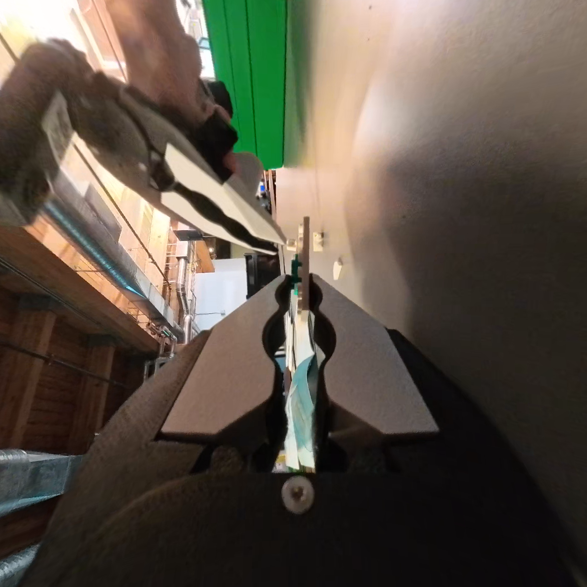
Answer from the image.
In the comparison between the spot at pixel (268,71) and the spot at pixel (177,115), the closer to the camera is the spot at pixel (177,115).
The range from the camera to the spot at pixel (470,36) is 7 cm.
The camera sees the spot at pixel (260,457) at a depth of 17 cm.
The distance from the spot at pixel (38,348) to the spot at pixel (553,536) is 388 cm.
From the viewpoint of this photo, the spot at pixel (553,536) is 5 cm away.
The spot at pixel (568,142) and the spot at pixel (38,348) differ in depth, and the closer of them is the spot at pixel (568,142).
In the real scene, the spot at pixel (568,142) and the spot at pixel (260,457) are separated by 19 cm, point to point.
